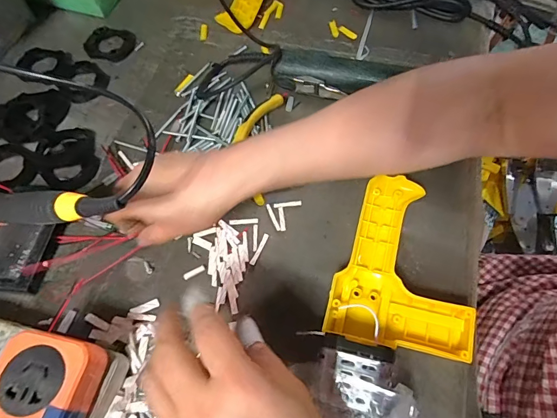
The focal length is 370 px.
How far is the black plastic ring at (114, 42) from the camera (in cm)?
48.2
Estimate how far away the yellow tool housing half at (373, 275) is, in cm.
33.4
